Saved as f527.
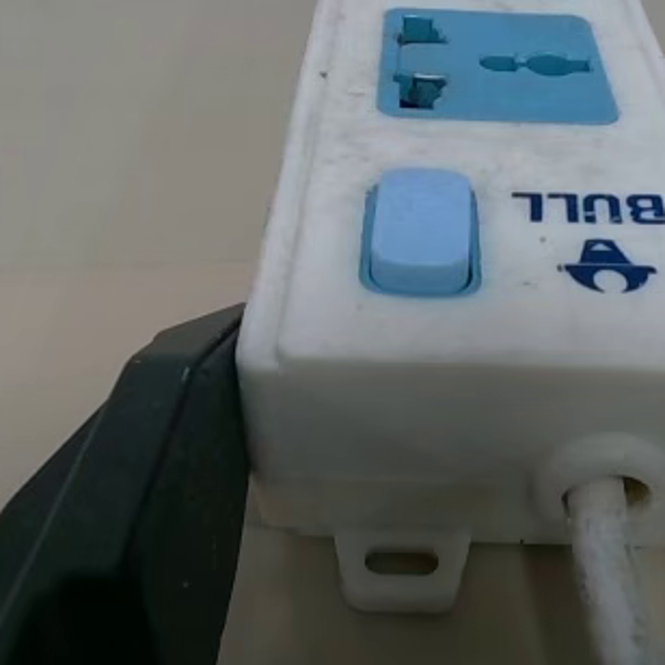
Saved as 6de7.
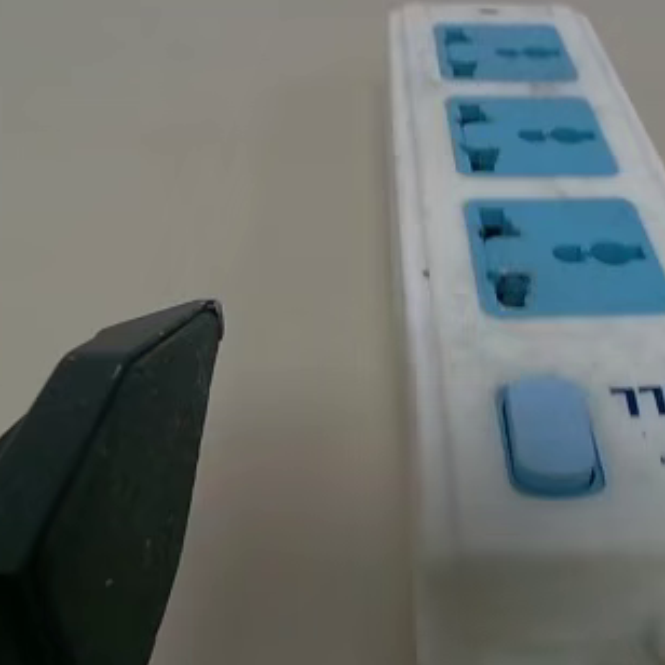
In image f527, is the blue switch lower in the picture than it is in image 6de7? no
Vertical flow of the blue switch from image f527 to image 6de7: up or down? down
